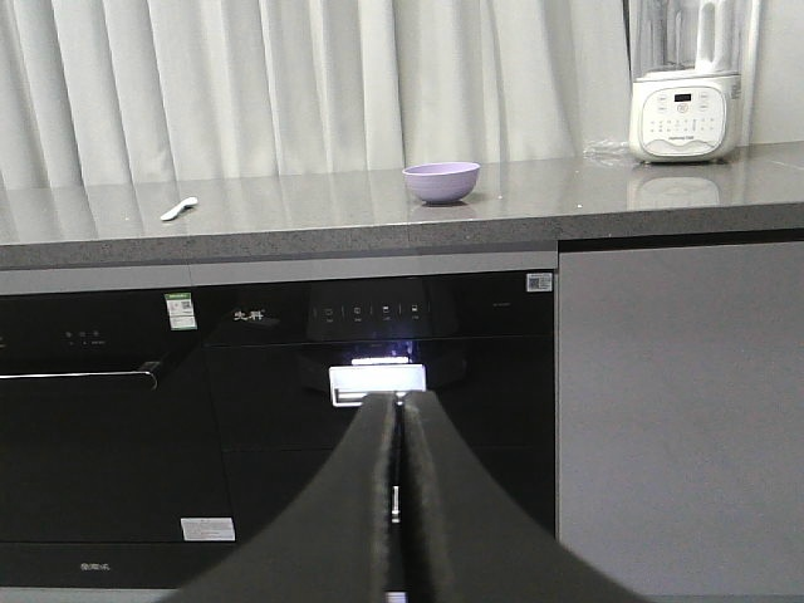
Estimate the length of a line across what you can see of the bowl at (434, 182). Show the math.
Actual span ≈ 11.4 cm
Edge pixels: (406, 182), (475, 182)
Span in pixels = 475 − 406 = 69 px
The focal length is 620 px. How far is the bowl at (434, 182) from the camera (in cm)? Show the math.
Distance = focal length × actual span / span in pixels = 620 × 11.4 / 69 = 102.4 cm
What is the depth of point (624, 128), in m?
1.48
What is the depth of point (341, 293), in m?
1.00
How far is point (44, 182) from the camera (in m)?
1.69
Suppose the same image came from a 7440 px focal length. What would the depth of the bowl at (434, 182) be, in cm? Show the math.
Distance = focal length × actual span / span in pixels = 7440 × 11.4 / 69 = 1229.2 cm
